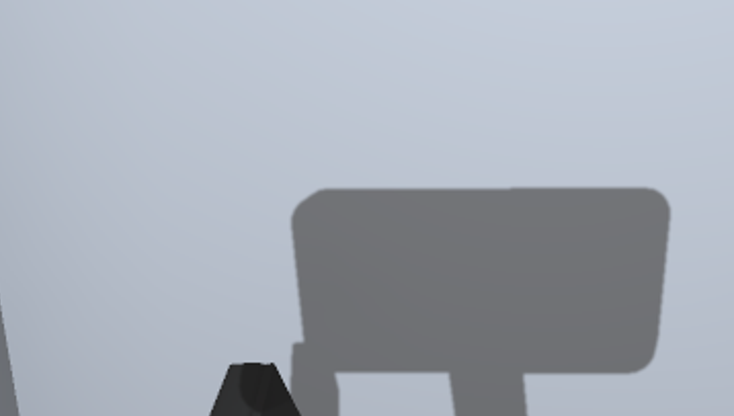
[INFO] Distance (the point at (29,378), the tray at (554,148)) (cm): 14.6
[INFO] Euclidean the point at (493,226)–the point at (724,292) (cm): 5.6
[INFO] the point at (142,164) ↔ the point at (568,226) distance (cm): 9.4
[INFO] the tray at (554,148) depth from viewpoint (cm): 13.9
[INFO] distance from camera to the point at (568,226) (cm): 14.5
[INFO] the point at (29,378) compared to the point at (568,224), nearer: point at (568,224)
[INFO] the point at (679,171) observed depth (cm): 13.4
